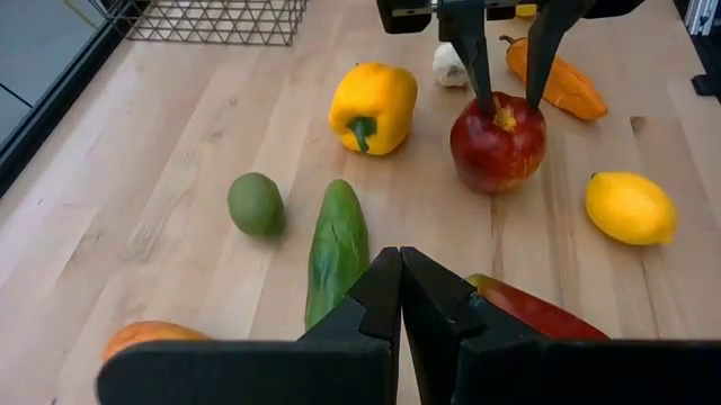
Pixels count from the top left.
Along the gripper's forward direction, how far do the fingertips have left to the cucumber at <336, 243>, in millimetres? About 154 millimetres
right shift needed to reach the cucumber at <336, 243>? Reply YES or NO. NO
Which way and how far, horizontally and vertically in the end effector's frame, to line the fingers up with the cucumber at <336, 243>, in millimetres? Left: 31 millimetres; down: 66 millimetres
